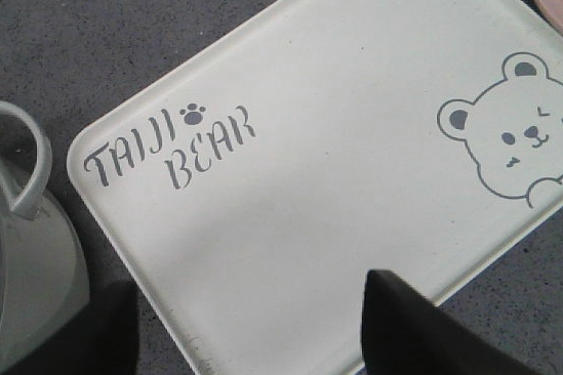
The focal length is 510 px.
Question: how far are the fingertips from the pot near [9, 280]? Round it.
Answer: Something like 7 inches.

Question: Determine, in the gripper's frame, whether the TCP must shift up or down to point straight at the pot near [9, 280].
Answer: Move down.

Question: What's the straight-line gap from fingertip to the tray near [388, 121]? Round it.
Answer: roughly 12 inches

